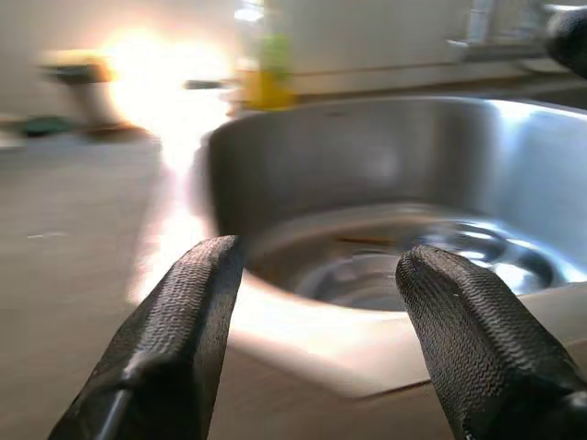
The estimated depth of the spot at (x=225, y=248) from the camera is 8.9 cm.
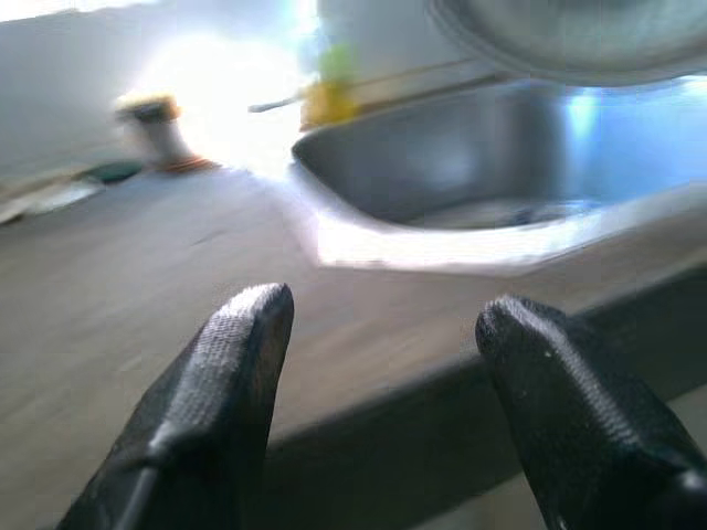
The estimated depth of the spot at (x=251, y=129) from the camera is 52.2 cm.
